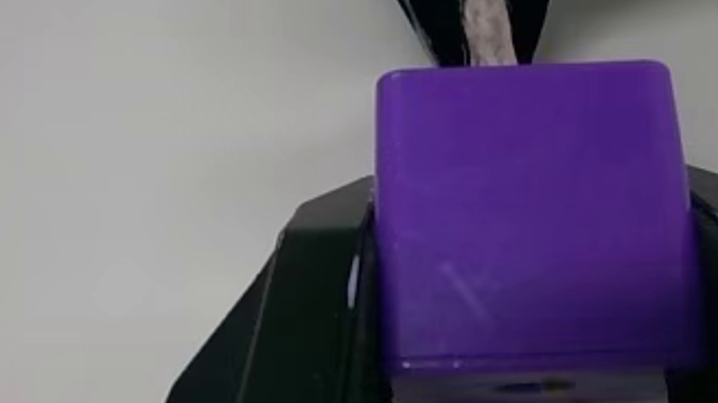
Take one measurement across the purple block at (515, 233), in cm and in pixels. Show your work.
Actual size ≈ 2.7 cm
Edge pixels: (377, 238), (690, 227)
Size in the image = sqrt((690 - 377)^2 + (238 - 227)^2) = 313 px
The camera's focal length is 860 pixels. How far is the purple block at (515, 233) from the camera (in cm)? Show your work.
Depth = focal length * actual size / size in the image = 860 * 2.7 / 313 = 7.4 cm
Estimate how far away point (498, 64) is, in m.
0.084
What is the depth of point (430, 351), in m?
0.071
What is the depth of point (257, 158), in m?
0.106
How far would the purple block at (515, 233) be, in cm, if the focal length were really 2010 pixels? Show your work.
Depth = focal length * actual size / size in the image = 2010 * 2.7 / 313 = 17.3 cm
